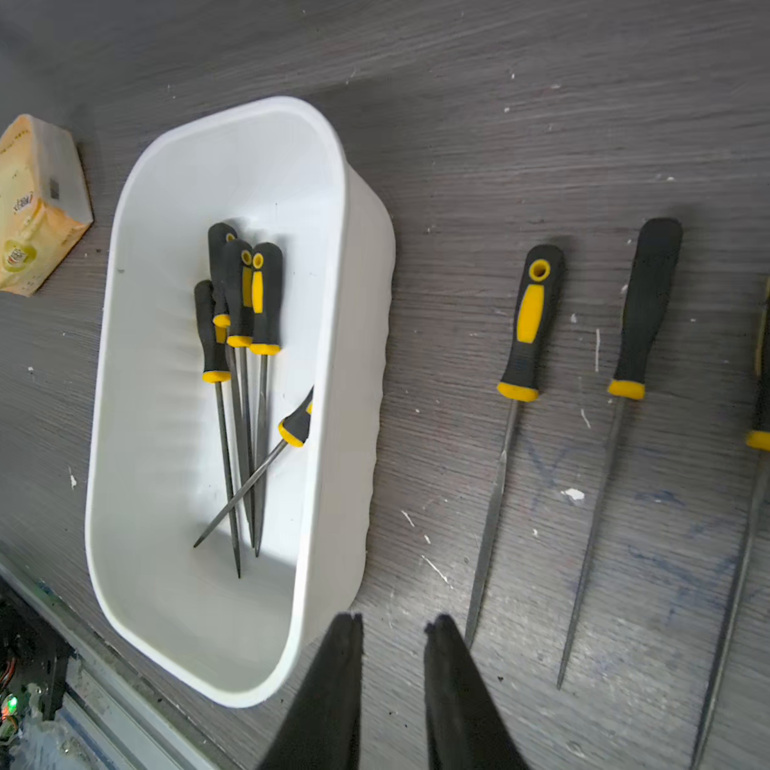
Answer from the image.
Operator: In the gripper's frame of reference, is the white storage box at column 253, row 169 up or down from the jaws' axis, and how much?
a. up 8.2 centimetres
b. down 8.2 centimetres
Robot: a.
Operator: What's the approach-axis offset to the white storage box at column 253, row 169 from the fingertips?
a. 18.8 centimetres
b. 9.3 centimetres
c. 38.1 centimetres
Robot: a.
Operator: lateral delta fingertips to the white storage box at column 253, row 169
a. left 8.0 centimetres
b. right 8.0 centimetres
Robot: a.
